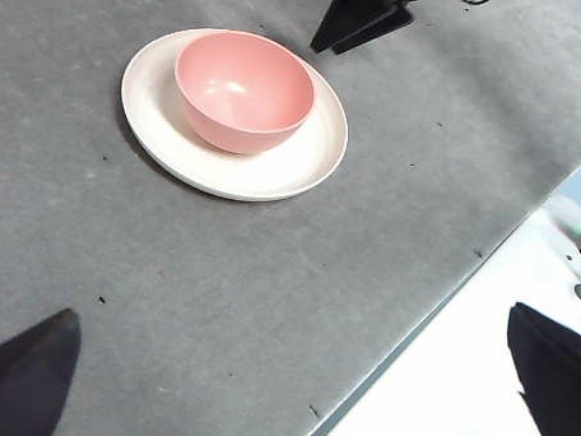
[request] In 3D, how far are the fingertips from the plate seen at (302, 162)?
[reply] 39.6 centimetres from the fingertips.
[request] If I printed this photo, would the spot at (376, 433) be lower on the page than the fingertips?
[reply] Yes.
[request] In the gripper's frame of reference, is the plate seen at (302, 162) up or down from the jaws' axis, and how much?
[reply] Move the gripper 9.3 centimetres down.
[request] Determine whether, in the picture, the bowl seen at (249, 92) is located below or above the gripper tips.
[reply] In the picture, the bowl seen at (249, 92) is above the gripper tips.
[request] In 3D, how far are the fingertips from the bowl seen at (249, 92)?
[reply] 43.2 centimetres from the fingertips.
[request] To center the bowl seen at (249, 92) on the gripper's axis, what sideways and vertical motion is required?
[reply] Move 4.5 centimetres left and 3.8 centimetres down.
